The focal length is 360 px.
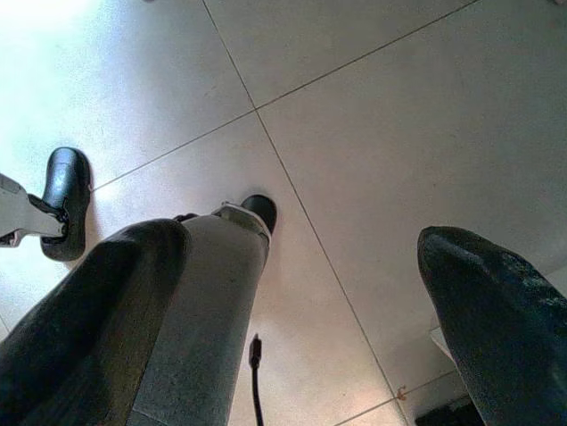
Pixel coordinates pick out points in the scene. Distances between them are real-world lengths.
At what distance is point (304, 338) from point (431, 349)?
22.8 cm

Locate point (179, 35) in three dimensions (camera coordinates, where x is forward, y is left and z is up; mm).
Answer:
(590, 171, 293)

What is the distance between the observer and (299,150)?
60.5 centimetres

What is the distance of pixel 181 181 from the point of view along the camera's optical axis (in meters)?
0.611

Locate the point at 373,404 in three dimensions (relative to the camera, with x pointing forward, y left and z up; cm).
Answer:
(65.7, -16.2, -34.6)

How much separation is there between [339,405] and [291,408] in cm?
8.7

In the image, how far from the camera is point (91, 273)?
0.066 m

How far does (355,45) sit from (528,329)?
24.04 inches

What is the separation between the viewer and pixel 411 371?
647 mm

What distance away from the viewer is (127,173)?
0.611 m

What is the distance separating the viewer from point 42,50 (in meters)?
0.595

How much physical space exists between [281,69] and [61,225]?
433 millimetres

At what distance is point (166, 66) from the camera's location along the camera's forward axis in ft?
1.954

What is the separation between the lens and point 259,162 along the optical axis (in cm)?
60.8
